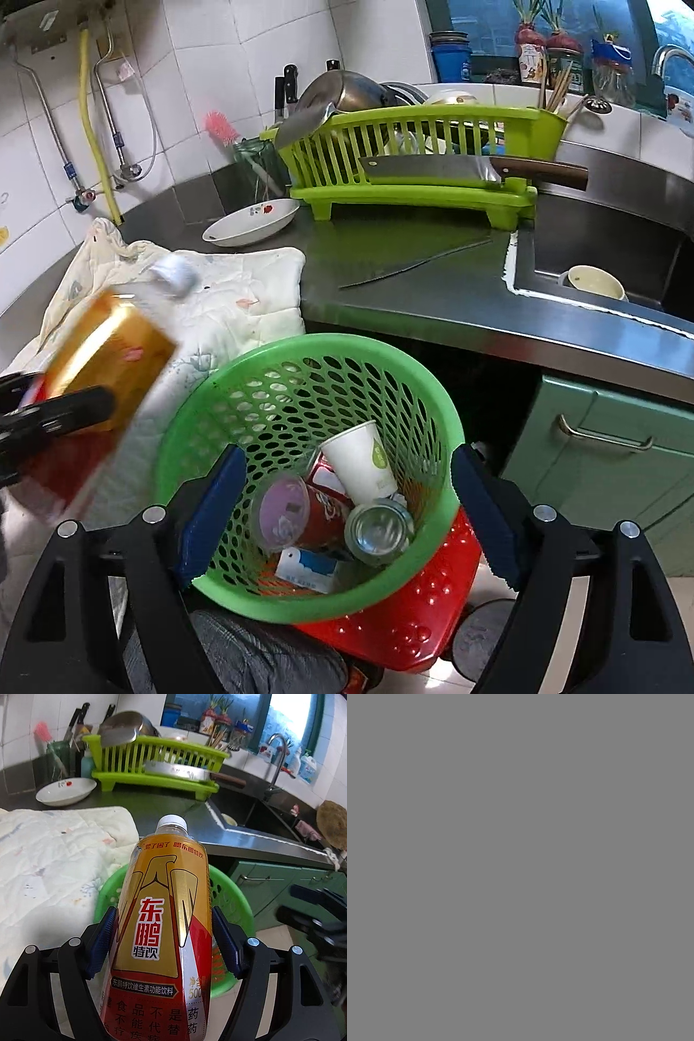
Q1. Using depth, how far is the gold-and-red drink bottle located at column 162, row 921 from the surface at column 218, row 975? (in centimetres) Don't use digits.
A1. twenty-two centimetres

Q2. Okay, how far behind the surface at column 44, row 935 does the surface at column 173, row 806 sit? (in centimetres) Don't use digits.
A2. twenty-nine centimetres

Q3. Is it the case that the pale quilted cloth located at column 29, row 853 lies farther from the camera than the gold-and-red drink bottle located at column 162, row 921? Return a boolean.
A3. true

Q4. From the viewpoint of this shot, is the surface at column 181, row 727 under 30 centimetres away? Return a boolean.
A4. false

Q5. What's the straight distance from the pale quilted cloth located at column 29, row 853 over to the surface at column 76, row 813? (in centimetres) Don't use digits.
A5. fourteen centimetres

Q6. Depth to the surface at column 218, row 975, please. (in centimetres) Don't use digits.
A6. twenty-two centimetres

